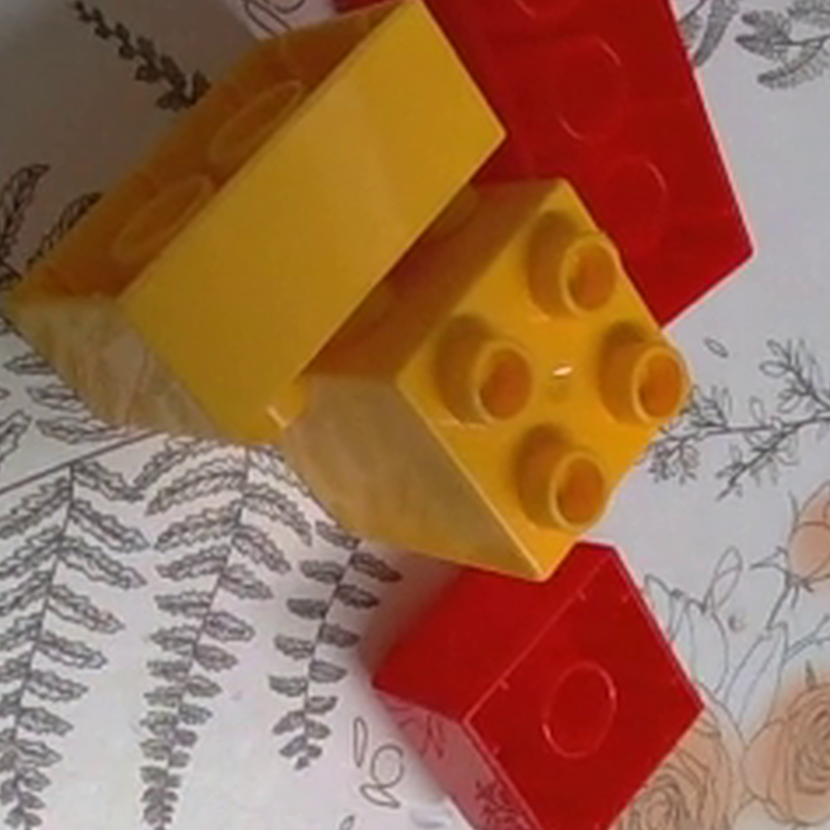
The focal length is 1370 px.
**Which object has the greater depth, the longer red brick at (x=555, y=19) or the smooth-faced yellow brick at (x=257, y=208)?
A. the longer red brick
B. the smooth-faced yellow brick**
A.

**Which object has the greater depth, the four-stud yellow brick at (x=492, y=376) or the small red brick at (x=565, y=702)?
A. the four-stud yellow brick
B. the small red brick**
B.

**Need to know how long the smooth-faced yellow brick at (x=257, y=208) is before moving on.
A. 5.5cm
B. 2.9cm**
A.

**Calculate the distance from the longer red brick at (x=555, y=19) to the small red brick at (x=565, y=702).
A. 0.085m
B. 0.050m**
A.

